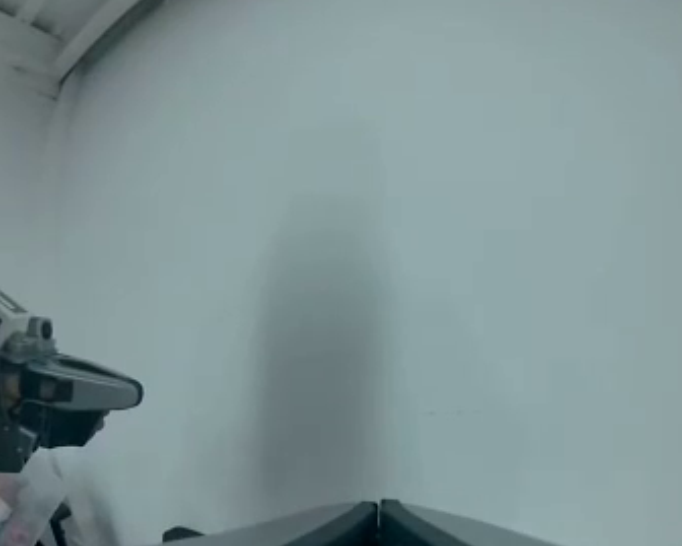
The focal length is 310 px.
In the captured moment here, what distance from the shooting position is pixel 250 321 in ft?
2.331

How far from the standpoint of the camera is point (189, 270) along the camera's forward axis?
815 millimetres

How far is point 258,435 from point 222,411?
4.87 inches

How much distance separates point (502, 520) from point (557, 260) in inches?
20.68

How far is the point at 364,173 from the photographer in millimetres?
660

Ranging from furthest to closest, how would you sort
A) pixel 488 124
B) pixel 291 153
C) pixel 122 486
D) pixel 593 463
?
pixel 122 486, pixel 291 153, pixel 488 124, pixel 593 463

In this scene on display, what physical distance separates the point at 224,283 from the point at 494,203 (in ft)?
2.070

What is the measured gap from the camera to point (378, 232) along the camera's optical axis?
626 millimetres

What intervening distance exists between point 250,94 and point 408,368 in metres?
0.829

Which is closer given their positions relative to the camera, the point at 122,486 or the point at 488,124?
the point at 488,124

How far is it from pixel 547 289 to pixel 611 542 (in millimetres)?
559

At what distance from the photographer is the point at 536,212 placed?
0.516 m

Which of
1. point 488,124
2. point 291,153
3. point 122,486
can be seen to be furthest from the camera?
point 122,486

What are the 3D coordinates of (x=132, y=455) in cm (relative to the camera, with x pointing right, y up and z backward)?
(-74.4, -57.3, -84.3)

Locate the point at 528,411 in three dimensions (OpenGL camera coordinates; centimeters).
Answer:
(34.2, -23.9, -45.2)

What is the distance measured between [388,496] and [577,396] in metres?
0.432

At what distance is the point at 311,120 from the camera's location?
738 mm

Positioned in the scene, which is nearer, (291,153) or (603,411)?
(603,411)

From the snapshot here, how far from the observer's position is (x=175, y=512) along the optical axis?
73.5cm

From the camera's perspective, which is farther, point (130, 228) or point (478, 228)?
point (130, 228)

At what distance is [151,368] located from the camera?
838 mm

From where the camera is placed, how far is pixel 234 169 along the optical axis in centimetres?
80.5

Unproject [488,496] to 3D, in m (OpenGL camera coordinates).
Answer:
(0.281, -0.422, -0.441)
